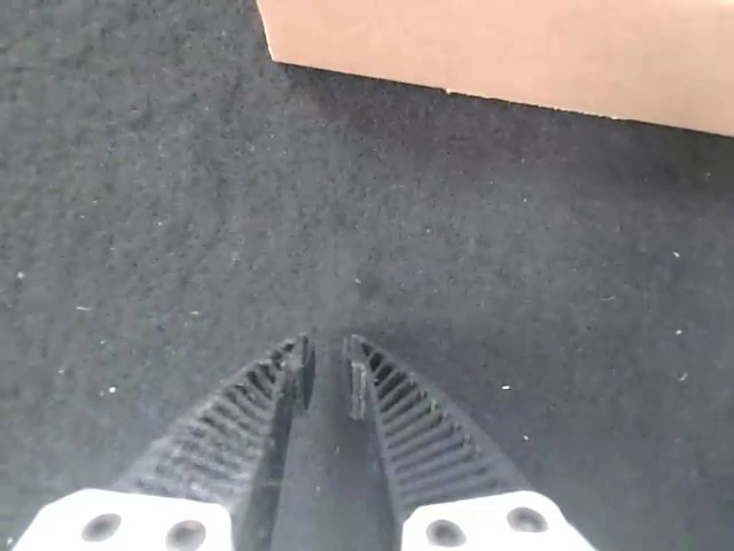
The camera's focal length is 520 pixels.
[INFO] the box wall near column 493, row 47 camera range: 5 in
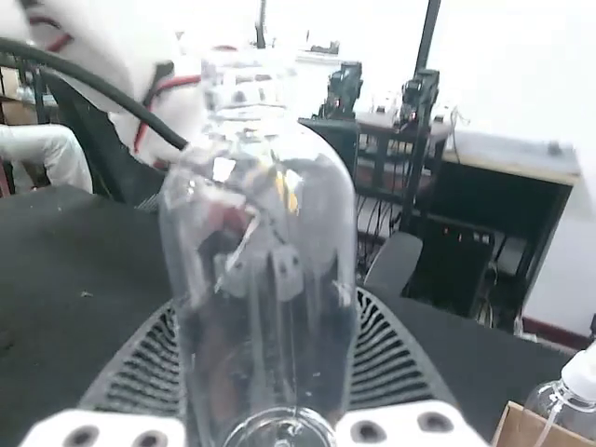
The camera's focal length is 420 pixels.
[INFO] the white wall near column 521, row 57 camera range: 50 in
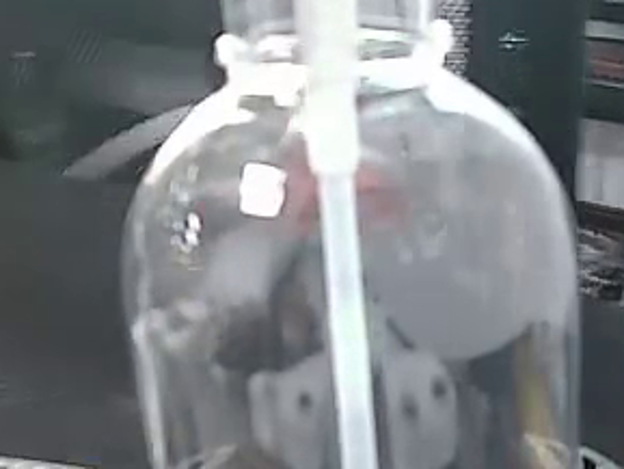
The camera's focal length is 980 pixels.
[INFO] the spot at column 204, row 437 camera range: 5 in
